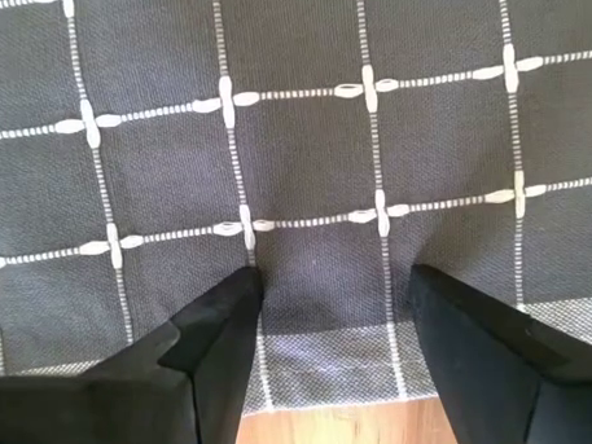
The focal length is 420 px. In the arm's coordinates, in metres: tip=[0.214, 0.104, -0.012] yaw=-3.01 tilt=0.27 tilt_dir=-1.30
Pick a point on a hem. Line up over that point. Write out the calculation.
Hem: pixel (323, 351)
Spot straight below the gripper: (335, 291)
Offset right in the picture ≈ -0.003 m
Offset up in the picture ≈ -0.015 m
Picture right, in the arm's axes = (cos(yaw), sin(yaw)) = (cos(-3.01), sin(-3.01)) = (-0.991, -0.131)
Picture up, in the arm's axes = (-sin(yaw), cos(yaw)) = (0.131, -0.991)
Move = offset right × picture right + offset up × picture up = -0.003 × (-0.991, -0.131) + (-0.015) × (0.131, -0.991) = (0.001, 0.015) m
New position = tip + move = (0.214, 0.104) + (0.001, 0.015) = (0.215, 0.119) m
Distance to move = √(0.001² + 0.015²) = 0.015 m
Already lined up (within 0.02 m)? 0.015 < 0.02, so yes
